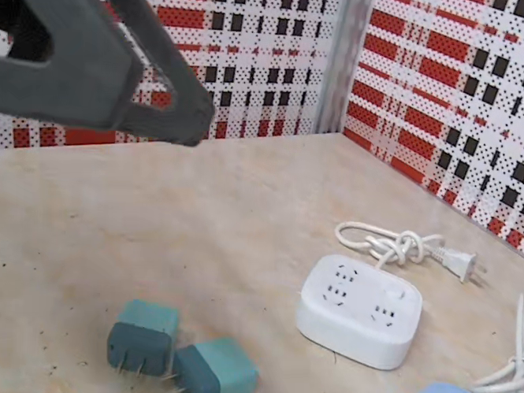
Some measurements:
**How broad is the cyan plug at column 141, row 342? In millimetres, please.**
44 mm

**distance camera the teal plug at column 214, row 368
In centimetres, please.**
35.1 cm

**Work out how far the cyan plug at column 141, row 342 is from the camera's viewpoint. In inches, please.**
14.2 in

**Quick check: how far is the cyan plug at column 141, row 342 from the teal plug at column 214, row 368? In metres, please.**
0.054 m

